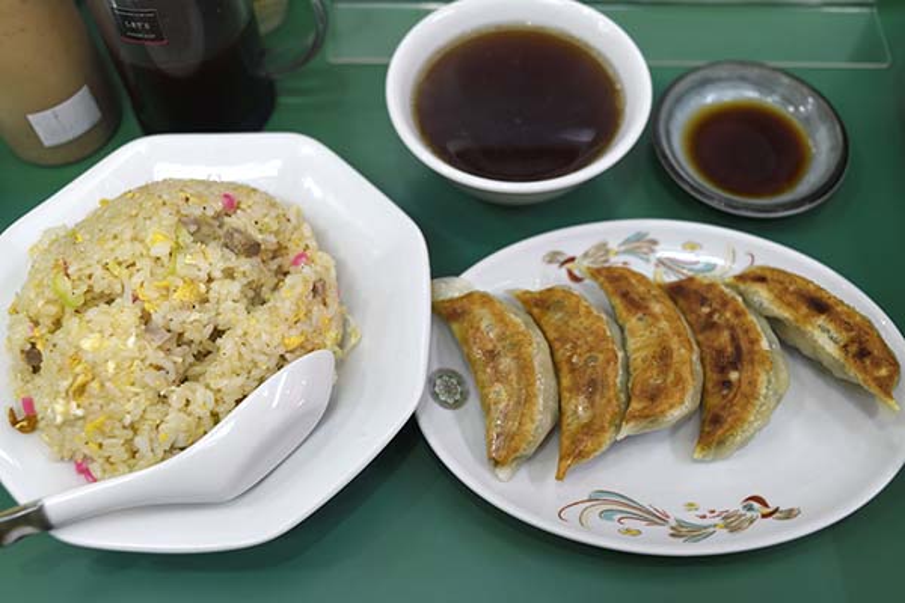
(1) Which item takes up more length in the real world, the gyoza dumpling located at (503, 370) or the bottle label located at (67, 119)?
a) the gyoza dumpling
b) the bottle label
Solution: a
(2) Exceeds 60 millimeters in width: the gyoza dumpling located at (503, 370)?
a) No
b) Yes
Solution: a
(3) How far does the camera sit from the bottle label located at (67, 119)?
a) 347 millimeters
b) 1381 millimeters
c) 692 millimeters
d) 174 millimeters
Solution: c
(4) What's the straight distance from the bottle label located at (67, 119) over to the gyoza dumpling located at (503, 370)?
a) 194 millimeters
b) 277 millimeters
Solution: b
